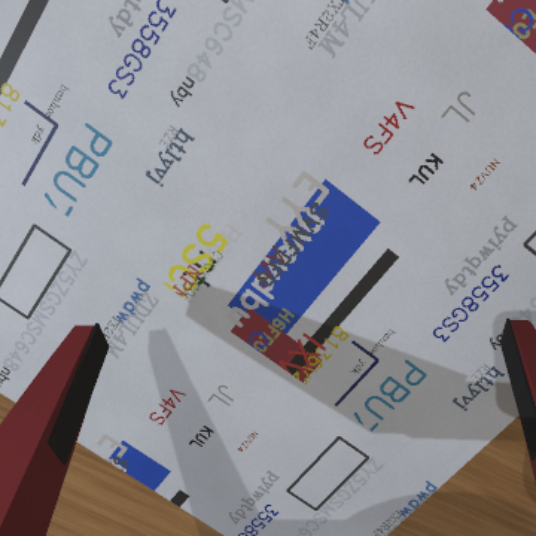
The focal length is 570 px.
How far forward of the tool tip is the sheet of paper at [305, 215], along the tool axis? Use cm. 2.7 centimetres
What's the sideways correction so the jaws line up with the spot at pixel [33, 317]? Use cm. Left 8.2 centimetres
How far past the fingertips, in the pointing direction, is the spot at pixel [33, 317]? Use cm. 2.0 centimetres
